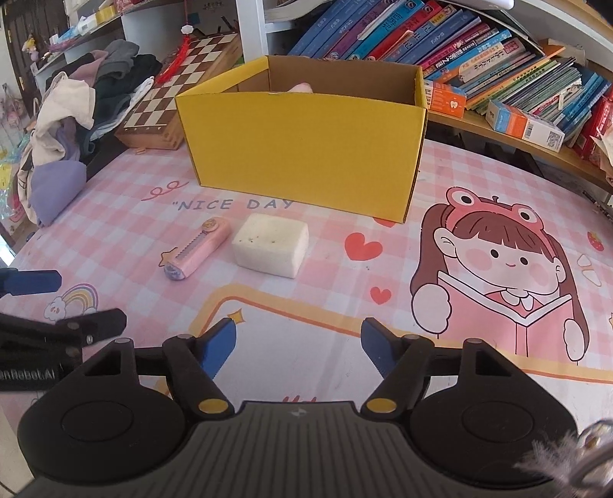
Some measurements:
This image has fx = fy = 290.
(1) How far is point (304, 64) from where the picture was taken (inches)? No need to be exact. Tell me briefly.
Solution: The camera is separated from point (304, 64) by 14 in.
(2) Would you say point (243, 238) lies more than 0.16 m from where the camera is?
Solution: Yes
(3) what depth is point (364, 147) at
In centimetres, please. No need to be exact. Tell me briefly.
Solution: The camera sees point (364, 147) at a depth of 22 cm.
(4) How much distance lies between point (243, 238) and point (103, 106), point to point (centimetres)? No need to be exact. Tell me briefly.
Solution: The estimated distance from point (103, 106) to point (243, 238) is 45 cm.
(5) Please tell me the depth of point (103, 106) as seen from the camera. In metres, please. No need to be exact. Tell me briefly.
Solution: The range from the camera to point (103, 106) is 0.39 m.
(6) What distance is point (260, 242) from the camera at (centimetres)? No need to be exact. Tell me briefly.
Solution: In camera coordinates, point (260, 242) has a depth of 22 cm.
